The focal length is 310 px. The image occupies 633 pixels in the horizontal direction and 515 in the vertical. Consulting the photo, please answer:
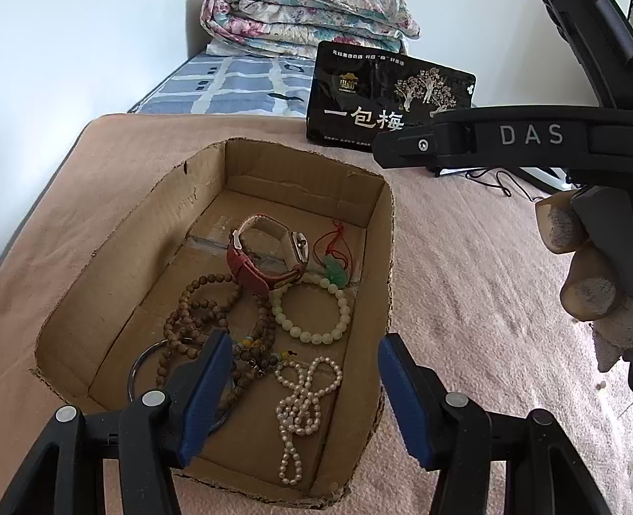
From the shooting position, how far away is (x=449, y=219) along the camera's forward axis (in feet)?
1.151

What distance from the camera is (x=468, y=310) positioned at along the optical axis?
259 millimetres

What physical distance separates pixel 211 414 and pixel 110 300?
0.140 metres

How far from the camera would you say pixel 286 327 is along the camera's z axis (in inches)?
8.38

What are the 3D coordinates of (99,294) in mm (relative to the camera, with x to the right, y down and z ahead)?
(-137, 24, 162)

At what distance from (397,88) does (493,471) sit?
1.435 feet

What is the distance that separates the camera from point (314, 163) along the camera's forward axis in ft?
0.922

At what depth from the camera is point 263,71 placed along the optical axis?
2.396ft

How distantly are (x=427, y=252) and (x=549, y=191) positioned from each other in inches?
16.57

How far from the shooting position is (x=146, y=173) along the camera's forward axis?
1.057ft

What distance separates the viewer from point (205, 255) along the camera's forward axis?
248mm

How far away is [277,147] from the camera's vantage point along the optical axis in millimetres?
278

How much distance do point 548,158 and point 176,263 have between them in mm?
252

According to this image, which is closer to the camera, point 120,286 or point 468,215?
point 120,286

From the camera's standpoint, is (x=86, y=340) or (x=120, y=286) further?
(x=120, y=286)

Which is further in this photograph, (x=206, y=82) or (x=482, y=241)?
(x=206, y=82)

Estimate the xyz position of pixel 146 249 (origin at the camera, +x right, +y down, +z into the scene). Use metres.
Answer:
(-0.125, -0.006, 0.207)
